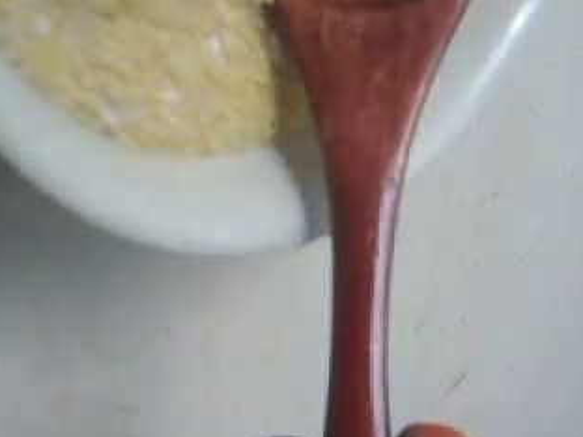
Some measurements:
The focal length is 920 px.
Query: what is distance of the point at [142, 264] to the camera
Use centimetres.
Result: Approximately 18.9 centimetres
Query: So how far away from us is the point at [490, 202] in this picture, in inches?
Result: Approximately 11.8 inches
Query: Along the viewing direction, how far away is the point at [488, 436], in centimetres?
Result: Approximately 39.9 centimetres
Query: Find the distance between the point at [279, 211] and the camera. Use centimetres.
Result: Approximately 12.4 centimetres
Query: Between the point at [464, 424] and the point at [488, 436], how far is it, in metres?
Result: Approximately 0.034 metres
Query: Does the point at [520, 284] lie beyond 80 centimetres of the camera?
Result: No
